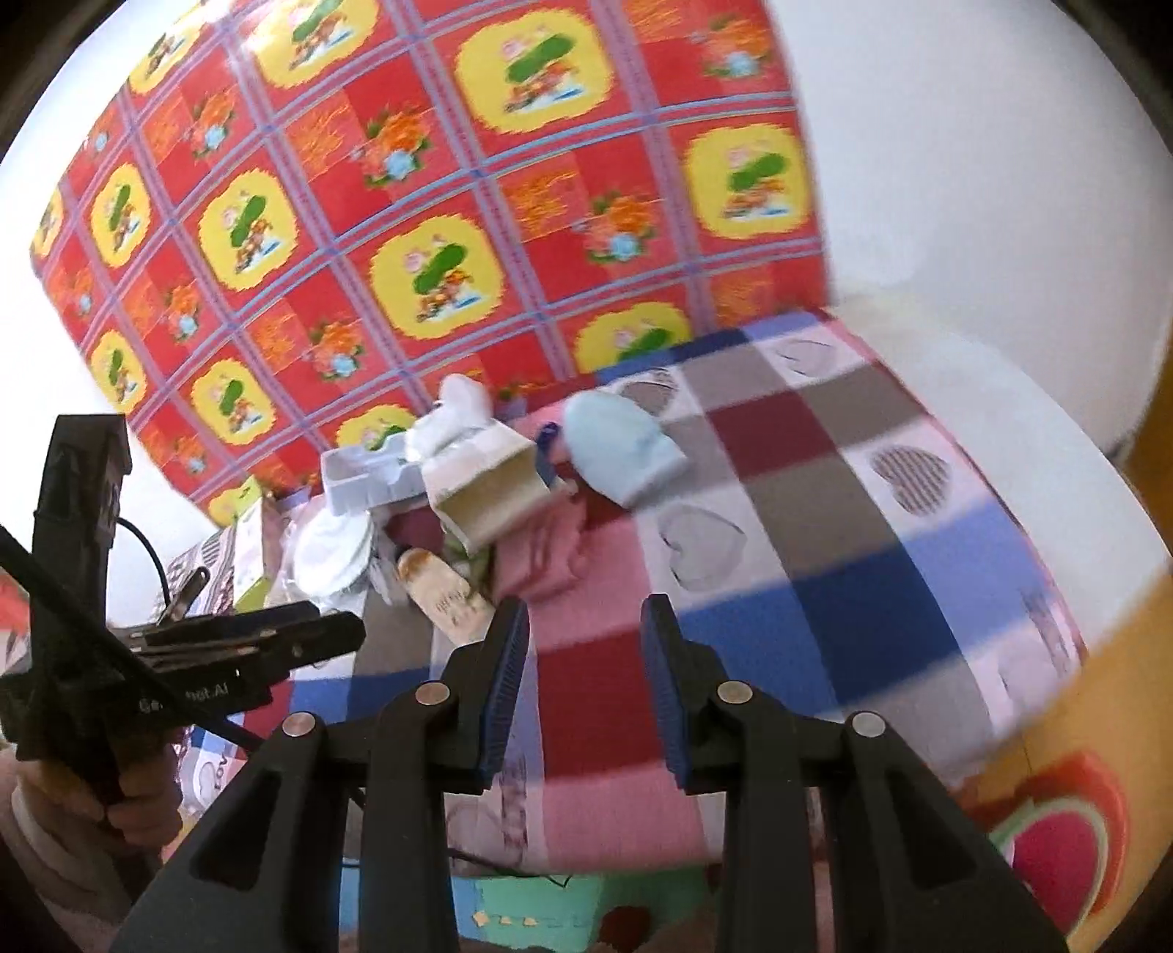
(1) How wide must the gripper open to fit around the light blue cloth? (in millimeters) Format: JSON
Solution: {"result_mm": 67}
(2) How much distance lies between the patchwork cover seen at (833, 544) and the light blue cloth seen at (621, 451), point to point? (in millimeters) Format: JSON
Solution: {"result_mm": 149}
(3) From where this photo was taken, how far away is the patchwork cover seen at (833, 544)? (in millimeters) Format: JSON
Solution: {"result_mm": 229}
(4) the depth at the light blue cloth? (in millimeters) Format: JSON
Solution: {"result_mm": 304}
